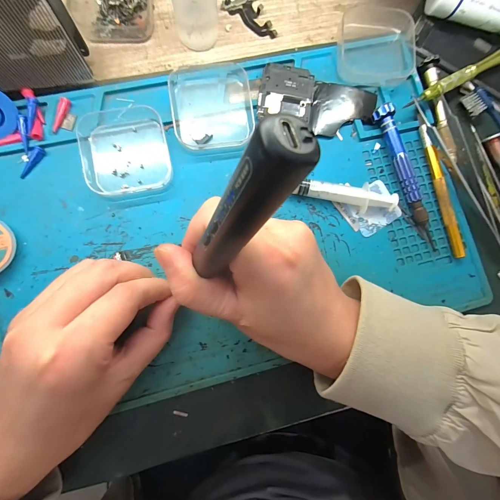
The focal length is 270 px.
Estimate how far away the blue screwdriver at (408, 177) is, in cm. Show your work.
Edges: (388, 102), (434, 251)
True span across the view: about 12.8 cm
Span in pixels = sqrt((434 - 388)^2 + (251 - 102)^2) = 156 px
Distance = focal length * true span / span in pixels = 270 * 12.8 / 156 = 22.2 cm
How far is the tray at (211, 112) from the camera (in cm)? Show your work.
Edges: (170, 106), (253, 106)
True span across the view: about 6.7 cm
Span in pixels = 253 - 170 = 83 px
Distance = focal length * true span / span in pixels = 270 * 6.7 / 83 = 21.8 cm
